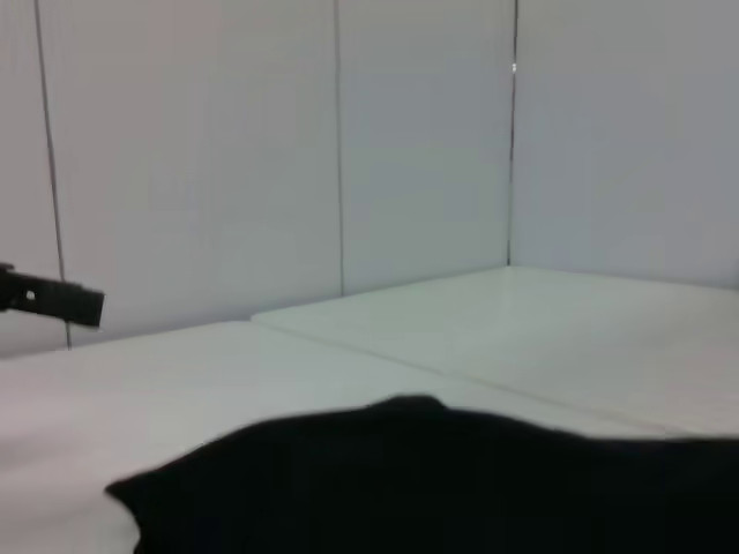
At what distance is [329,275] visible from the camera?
1.032 meters

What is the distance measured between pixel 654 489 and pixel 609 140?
82.7 cm

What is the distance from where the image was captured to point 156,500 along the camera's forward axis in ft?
1.313

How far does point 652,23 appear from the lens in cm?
105.2

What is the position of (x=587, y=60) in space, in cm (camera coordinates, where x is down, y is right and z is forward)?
(-35.1, 33.9, 113.4)

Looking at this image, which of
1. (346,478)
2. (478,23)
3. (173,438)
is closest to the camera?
(346,478)

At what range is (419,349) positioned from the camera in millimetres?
741

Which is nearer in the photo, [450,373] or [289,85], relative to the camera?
[450,373]

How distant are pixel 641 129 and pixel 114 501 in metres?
0.947

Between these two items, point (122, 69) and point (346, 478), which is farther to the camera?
point (122, 69)

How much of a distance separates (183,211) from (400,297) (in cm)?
33.9

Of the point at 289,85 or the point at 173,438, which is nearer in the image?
the point at 173,438

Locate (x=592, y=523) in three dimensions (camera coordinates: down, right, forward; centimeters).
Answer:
(12.8, 11.3, 37.0)

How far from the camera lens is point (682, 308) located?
91.9 centimetres

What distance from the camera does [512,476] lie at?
429 millimetres

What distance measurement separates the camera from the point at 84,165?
789mm

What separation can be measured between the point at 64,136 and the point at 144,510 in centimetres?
52.1

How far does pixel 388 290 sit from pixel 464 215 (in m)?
0.209

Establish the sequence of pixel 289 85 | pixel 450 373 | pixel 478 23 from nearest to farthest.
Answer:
pixel 450 373, pixel 289 85, pixel 478 23

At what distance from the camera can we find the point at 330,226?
3.349ft

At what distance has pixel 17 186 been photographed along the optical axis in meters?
0.749

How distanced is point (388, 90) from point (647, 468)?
2.488ft

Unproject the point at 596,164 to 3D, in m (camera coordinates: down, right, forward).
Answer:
(-0.186, 0.358, 1.145)
